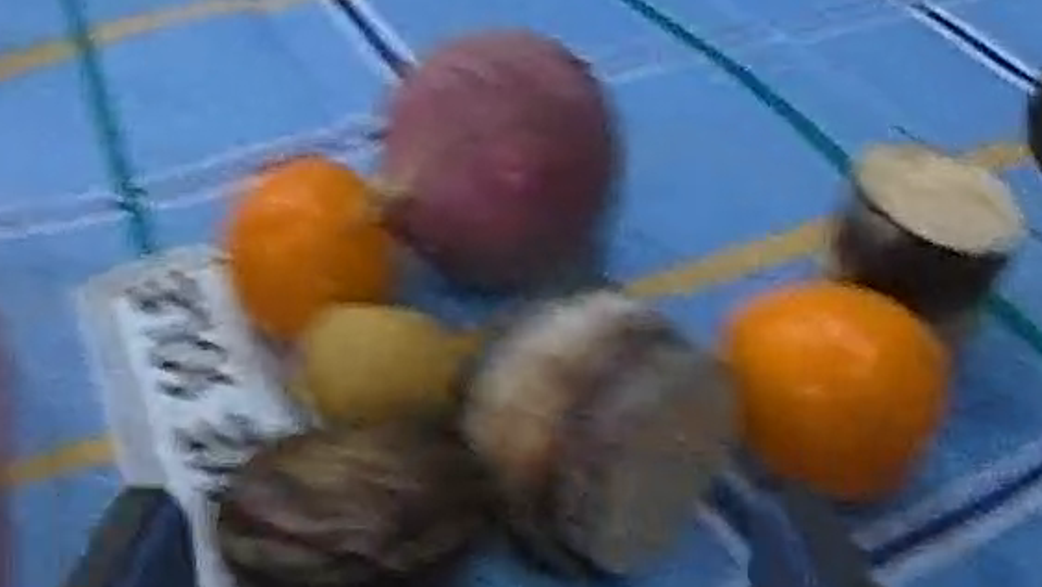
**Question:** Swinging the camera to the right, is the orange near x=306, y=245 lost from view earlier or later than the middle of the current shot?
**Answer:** earlier

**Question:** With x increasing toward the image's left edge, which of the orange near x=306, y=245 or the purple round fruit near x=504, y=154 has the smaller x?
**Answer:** the purple round fruit

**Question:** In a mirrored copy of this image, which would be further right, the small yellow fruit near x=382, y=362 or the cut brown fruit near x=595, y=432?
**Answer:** the small yellow fruit

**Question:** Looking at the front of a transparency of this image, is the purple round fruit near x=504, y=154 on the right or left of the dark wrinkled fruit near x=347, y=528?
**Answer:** right

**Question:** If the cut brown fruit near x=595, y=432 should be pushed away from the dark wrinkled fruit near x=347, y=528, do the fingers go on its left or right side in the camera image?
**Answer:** left

